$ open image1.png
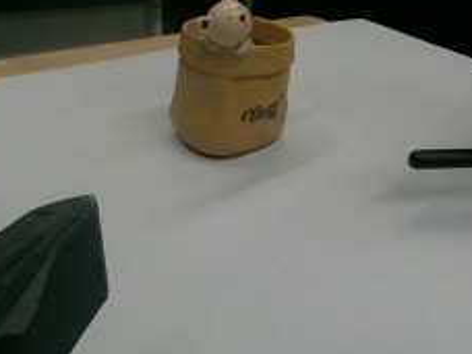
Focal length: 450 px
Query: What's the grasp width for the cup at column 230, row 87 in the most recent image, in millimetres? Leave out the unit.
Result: 73
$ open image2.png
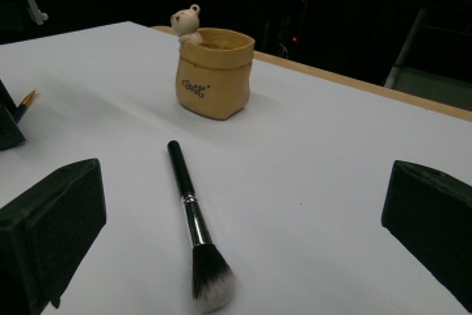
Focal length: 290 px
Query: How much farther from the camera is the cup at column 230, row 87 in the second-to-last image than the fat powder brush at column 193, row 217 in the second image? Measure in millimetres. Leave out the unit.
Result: 94
